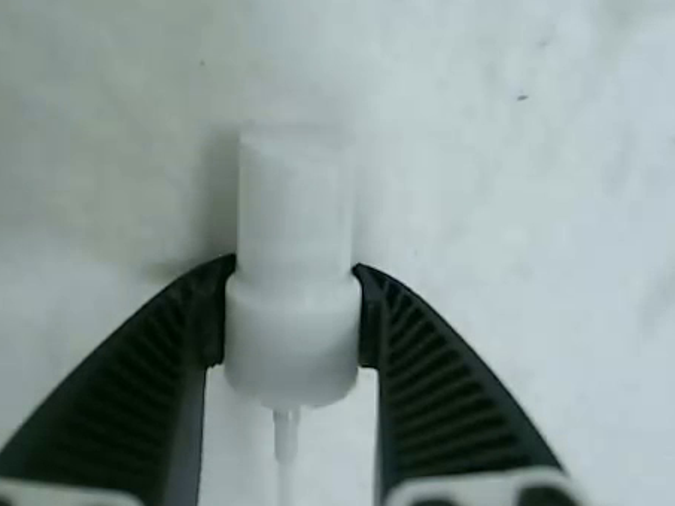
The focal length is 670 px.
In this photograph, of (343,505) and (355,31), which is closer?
(355,31)

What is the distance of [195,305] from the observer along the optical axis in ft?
0.372

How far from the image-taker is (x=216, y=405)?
0.142 meters

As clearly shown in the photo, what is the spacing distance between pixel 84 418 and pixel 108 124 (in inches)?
1.98

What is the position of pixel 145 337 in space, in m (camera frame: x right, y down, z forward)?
(-0.030, 0.013, 0.105)

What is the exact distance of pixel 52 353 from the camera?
13.2 cm

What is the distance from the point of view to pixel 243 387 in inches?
4.79

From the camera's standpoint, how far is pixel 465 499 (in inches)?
3.17

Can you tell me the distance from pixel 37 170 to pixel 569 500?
0.320ft

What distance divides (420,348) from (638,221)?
5.4cm

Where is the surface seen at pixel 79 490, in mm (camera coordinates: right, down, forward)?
(-30, 28, 79)

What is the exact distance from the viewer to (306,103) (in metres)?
0.115

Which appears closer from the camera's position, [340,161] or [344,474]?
[340,161]

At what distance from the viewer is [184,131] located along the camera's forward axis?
116 mm

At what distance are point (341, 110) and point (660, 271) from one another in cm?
7.1

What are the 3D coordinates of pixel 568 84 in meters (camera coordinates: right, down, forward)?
(0.040, -0.030, 0.117)

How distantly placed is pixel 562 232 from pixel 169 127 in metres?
0.076

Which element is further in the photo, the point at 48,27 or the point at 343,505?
the point at 343,505

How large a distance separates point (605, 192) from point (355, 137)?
49 millimetres

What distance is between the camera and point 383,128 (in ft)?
0.387

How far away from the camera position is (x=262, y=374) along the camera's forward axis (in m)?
0.119
